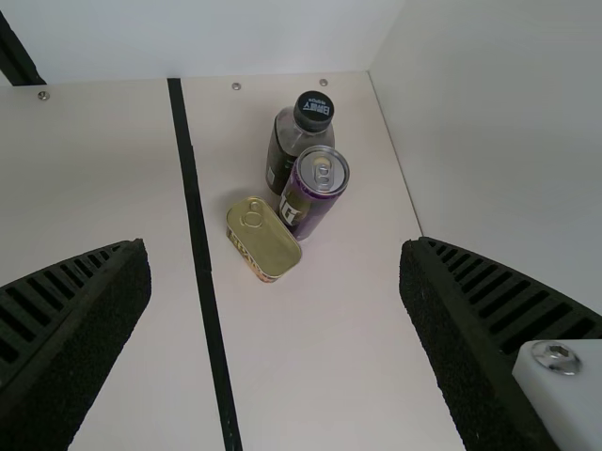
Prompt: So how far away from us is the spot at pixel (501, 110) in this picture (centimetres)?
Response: ~38.5 centimetres.

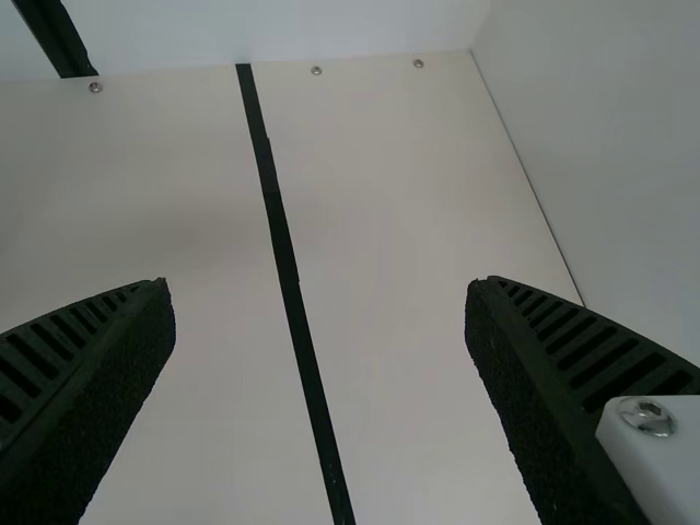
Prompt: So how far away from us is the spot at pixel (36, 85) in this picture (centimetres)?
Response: ~47.4 centimetres.

